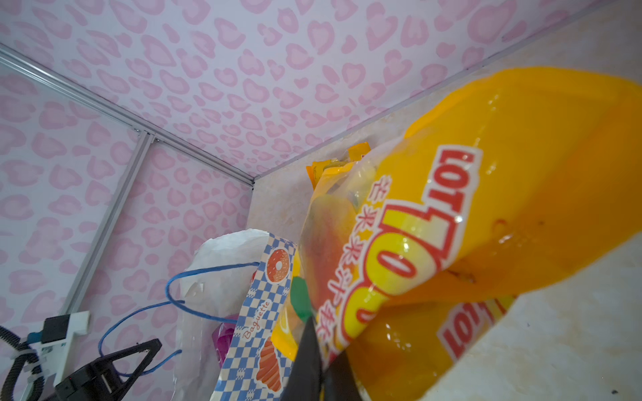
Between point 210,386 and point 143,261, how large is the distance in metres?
0.488

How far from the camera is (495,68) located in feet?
1.457

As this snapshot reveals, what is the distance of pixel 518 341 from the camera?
30.1 cm

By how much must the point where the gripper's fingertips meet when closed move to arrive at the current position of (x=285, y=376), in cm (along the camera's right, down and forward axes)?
(-5.1, 19.7, 24.4)

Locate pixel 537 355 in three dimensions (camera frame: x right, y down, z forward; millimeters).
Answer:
(279, 185, 286)

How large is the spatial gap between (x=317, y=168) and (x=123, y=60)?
1.823 feet

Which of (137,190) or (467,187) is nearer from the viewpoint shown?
(467,187)

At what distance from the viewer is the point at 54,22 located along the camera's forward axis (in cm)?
50.3

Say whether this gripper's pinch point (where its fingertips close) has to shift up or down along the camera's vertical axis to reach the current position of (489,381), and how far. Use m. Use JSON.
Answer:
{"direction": "down", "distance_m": 0.181}

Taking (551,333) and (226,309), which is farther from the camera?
(226,309)

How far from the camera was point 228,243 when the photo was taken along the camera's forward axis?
0.428m

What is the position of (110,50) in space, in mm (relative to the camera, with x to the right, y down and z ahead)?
(-512, -347, 548)

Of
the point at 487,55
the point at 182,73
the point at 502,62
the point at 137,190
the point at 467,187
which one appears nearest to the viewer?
the point at 467,187

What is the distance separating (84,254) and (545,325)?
3.234 feet

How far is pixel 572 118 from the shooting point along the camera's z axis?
1.96 inches

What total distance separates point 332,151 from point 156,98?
54.7 centimetres

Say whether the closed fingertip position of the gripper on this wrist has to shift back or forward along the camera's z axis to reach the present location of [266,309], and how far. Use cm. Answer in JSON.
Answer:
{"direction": "forward", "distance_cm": 23.1}

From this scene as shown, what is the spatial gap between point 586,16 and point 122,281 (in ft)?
3.859

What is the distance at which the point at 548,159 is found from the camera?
49 millimetres

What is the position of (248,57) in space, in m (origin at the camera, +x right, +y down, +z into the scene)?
(-0.167, -0.319, 0.533)

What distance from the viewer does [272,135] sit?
0.762 meters

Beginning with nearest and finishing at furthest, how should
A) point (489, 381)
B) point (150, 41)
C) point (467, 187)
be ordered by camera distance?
point (467, 187) → point (489, 381) → point (150, 41)

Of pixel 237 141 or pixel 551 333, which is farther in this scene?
pixel 237 141

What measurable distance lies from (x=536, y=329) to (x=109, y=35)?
95.6cm

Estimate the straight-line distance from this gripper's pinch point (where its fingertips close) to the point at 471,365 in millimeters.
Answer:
362

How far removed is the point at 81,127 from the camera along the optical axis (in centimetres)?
65.0

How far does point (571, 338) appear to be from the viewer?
0.272 m
